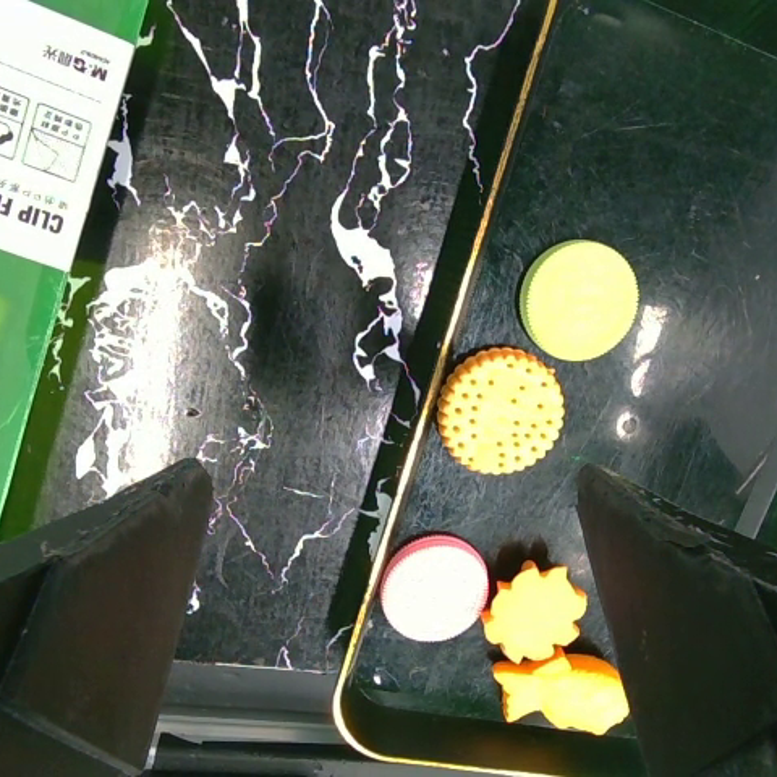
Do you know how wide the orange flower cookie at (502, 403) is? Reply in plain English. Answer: About 4.7 cm.
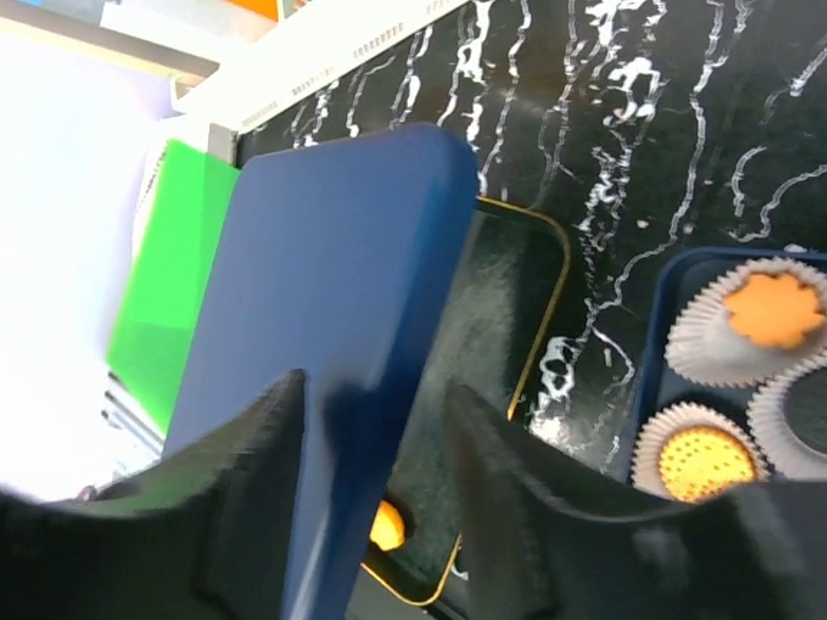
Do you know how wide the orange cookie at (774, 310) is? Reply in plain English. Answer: About 3.8 cm.
